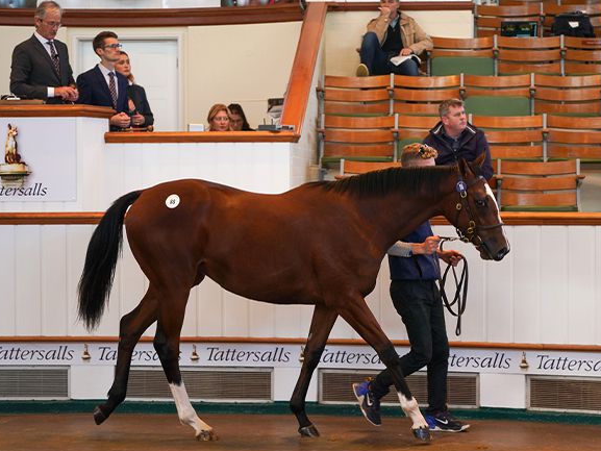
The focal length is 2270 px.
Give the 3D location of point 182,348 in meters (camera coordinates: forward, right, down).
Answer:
(14.86, -0.77, 0.81)

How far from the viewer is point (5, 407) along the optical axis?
14867 millimetres

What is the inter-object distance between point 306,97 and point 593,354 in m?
5.47

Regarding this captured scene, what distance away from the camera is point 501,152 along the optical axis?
19866mm

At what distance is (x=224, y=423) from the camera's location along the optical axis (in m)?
14.0

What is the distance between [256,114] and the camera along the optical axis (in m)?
24.8

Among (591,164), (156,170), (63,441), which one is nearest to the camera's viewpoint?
(63,441)

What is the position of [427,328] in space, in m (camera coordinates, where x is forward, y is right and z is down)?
(12.73, 0.71, 0.58)

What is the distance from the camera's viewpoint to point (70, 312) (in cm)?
1485

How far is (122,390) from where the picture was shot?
1318cm

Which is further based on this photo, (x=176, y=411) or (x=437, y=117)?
(x=437, y=117)

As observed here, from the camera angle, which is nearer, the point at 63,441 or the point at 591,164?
the point at 63,441

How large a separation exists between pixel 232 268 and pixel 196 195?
1.54ft

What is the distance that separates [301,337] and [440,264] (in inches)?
40.7

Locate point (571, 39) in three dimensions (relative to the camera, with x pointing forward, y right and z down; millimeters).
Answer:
(24436, 2920, -2010)

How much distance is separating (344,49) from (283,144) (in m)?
8.21

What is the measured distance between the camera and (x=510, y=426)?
1369 cm

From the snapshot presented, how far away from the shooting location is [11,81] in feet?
53.5

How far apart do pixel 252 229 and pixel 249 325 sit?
1.99m

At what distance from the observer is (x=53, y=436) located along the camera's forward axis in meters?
13.0

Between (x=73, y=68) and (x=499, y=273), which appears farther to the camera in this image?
(x=73, y=68)

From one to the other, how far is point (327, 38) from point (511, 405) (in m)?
10.3

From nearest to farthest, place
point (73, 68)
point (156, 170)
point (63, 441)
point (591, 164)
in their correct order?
point (63, 441) → point (156, 170) → point (591, 164) → point (73, 68)
